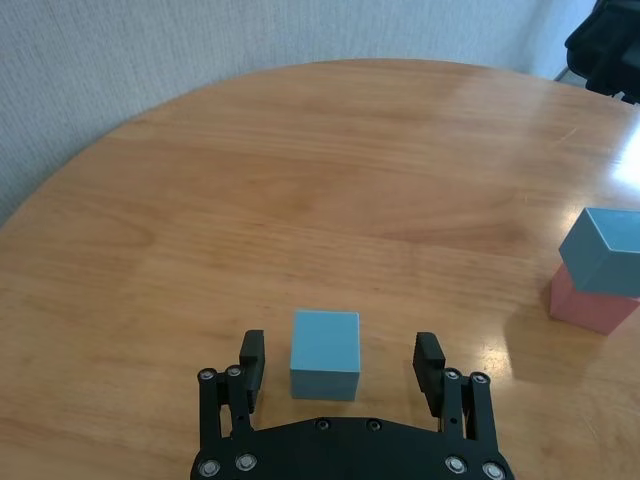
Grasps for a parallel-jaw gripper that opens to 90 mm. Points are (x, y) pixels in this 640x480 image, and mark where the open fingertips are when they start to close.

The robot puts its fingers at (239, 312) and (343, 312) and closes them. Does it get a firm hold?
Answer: No

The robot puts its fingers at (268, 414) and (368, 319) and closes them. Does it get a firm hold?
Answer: Yes

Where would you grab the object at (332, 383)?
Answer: [[270, 362], [378, 367]]

